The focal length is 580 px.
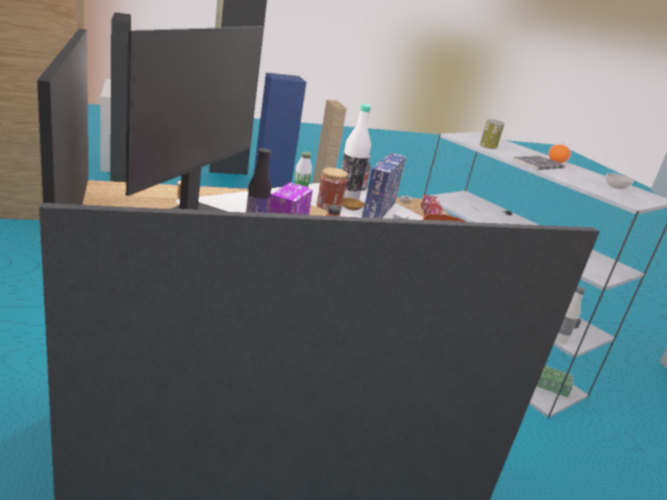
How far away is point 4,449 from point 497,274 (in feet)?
5.05

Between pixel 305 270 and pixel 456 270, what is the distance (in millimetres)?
336

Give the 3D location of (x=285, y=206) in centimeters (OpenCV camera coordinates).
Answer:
(-11.1, -9.9, 131.3)

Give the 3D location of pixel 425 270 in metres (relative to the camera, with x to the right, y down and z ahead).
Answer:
(0.193, 0.042, 1.234)

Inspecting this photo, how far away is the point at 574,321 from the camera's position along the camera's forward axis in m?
2.25

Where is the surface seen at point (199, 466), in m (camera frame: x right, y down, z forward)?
(-0.308, 0.498, 1.311)

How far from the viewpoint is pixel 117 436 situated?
1.21m

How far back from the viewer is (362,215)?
1.73 meters

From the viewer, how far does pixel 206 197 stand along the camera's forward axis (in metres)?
1.68

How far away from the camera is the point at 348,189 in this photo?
1817 millimetres

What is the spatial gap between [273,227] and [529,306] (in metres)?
0.65

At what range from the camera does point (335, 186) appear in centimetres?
162.5

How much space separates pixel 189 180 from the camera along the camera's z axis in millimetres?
1436

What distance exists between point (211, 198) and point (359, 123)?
19.69 inches

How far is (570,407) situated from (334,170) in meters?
1.53

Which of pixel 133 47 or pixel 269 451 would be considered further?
pixel 269 451

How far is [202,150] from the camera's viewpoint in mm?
1434

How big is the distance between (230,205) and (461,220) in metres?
0.67

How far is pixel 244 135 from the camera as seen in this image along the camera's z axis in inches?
63.78
